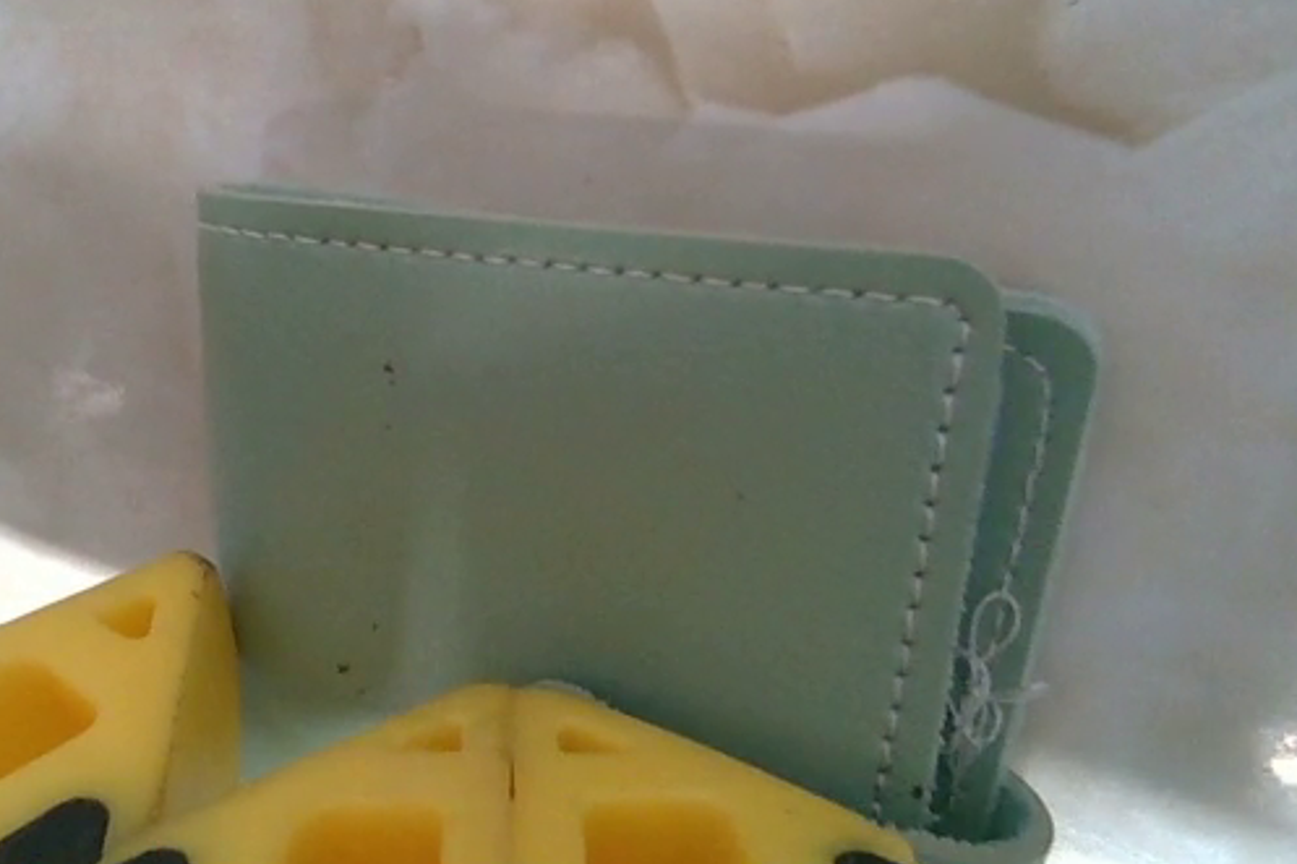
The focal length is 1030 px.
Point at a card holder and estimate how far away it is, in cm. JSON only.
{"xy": [729, 484], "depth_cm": 8.0}
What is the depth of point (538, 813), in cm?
6.8
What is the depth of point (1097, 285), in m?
0.08
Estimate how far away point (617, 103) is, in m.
0.09
